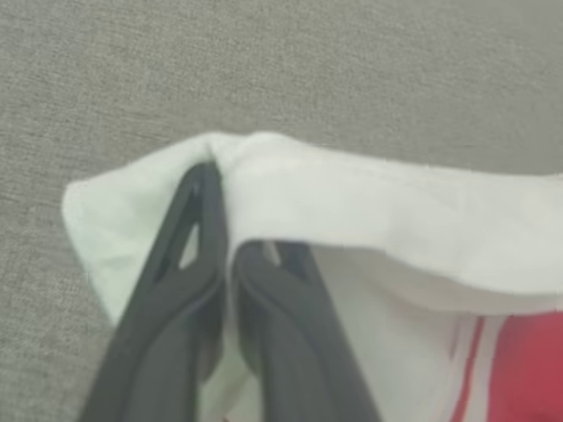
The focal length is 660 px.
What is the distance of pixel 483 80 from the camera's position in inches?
14.00

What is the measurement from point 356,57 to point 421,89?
37 mm

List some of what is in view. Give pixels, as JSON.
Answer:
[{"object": "white sleeve", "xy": [418, 222]}]

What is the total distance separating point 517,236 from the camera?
0.116 meters

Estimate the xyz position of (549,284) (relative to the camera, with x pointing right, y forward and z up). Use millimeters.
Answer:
(46, 116, -12)

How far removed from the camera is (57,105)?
250 millimetres

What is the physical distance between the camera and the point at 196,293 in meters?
0.077

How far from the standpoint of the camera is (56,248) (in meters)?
0.215

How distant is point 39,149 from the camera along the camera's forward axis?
235mm

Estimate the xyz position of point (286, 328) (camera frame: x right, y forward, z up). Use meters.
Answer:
(0.000, 0.075, -0.013)

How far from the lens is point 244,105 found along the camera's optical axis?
0.283 metres

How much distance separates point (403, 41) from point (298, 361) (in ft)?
1.026

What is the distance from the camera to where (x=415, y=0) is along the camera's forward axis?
0.399 meters
